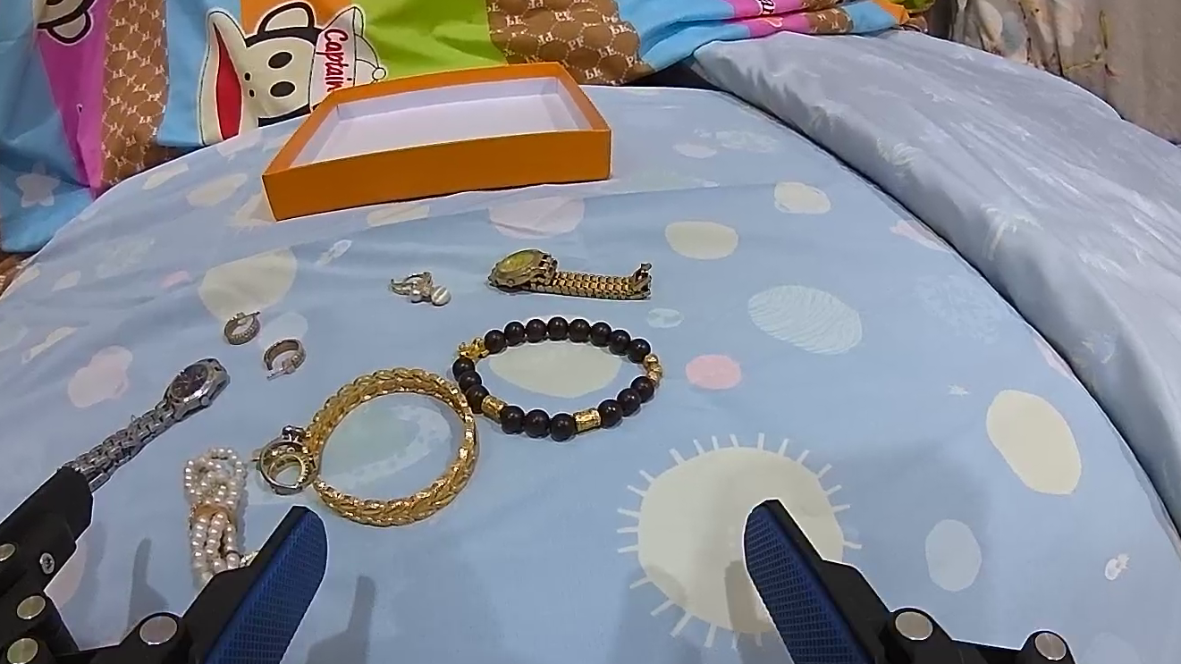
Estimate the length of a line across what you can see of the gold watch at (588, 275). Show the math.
Physical size: about 6.8 cm
Edges: (491, 269), (651, 280)
Size in the image = sqrt((651 - 491)^2 + (280 - 269)^2) = 160 px
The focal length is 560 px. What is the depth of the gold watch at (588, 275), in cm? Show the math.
Distance = focal length * physical size / size in the image = 560 * 6.8 / 160 = 23.8 cm
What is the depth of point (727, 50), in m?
0.462
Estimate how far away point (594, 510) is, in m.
0.153
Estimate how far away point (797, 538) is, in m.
0.095
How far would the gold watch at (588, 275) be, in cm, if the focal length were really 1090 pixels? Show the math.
Distance = focal length * physical size / size in the image = 1090 * 6.8 / 160 = 46.3 cm
